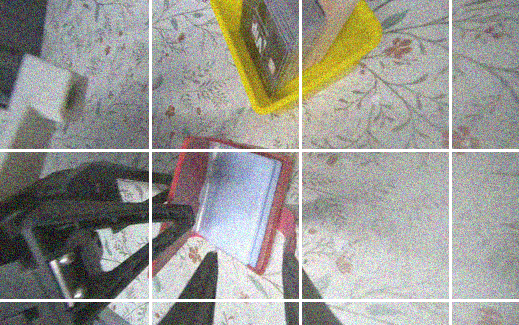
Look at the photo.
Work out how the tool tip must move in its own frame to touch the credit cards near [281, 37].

The hand-frame displacement from the fingertips to the credit cards near [281, 37] is 2.0 cm to the right, 10.3 cm up and 9.2 cm forward.

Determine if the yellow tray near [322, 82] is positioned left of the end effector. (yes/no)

No.

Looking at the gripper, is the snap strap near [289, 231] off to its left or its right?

Aligning the TCP with the snap strap near [289, 231] requires a shift to the right.

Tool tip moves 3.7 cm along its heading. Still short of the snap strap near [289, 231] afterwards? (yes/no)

Yes.

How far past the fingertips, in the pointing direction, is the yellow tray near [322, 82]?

Ignoring sideways offset, the yellow tray near [322, 82] is ahead of the fingertips along the approach axis by 7.4 cm.

